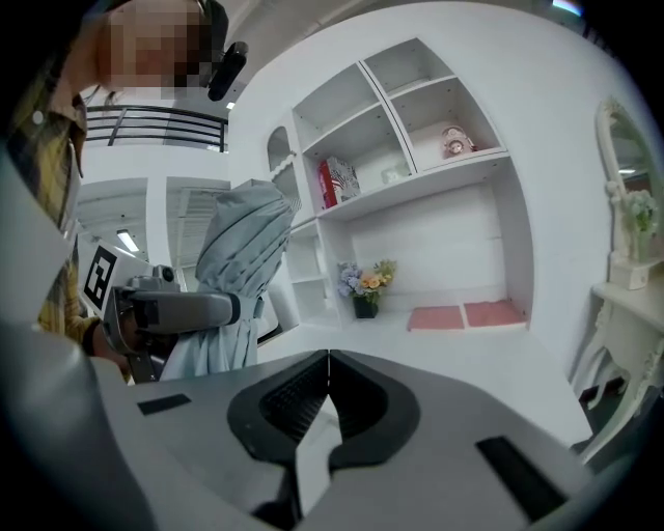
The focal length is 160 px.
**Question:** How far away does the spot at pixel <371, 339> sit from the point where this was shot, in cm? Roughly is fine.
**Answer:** about 54 centimeters

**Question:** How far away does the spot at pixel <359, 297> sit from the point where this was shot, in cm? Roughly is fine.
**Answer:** about 71 centimeters

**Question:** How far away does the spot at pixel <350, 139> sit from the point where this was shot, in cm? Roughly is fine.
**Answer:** about 56 centimeters

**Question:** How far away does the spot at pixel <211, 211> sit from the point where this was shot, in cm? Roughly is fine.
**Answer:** about 222 centimeters

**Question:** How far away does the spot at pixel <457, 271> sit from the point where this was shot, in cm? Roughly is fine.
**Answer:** about 55 centimeters

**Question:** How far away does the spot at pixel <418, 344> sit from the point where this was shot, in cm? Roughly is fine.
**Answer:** about 42 centimeters

